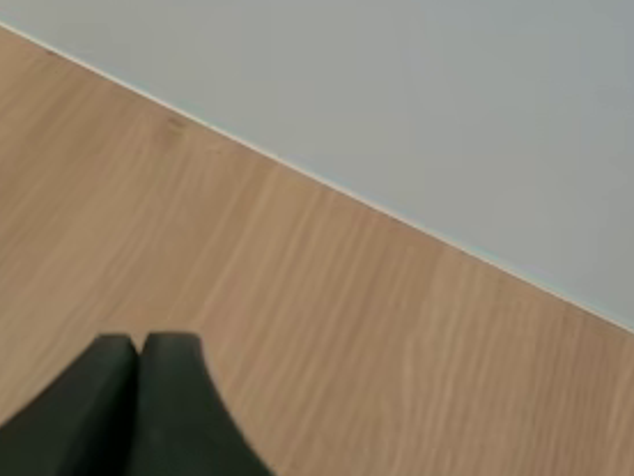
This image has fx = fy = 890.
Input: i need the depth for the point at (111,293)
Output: It's roughly 340 mm from the lens.
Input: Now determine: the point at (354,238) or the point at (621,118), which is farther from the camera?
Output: The point at (354,238) is further away.
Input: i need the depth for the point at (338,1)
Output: It's 318 mm away.
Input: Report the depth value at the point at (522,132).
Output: About 331 mm from the camera.
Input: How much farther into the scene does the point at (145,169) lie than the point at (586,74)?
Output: Just about 74 mm.
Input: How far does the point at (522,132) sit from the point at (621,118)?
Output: Approximately 36 mm.
